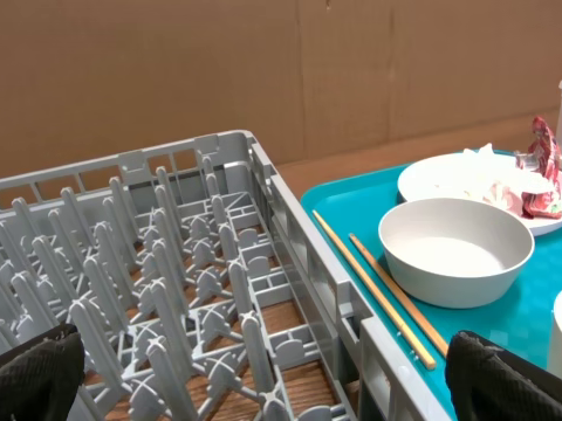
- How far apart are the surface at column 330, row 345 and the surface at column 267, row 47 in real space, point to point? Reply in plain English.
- The Euclidean distance from the surface at column 330, row 345 to the surface at column 267, row 47 measures 43.4 cm.
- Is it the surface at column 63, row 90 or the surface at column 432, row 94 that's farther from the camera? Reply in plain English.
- As for the surface at column 63, row 90 and the surface at column 432, row 94, the farther away is the surface at column 432, row 94.
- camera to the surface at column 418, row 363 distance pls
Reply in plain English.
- The distance from the camera to the surface at column 418, row 363 is 27.1 cm.
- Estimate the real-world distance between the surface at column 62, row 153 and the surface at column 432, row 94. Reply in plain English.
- The 3D distance between the surface at column 62, row 153 and the surface at column 432, row 94 comes to 58.2 cm.
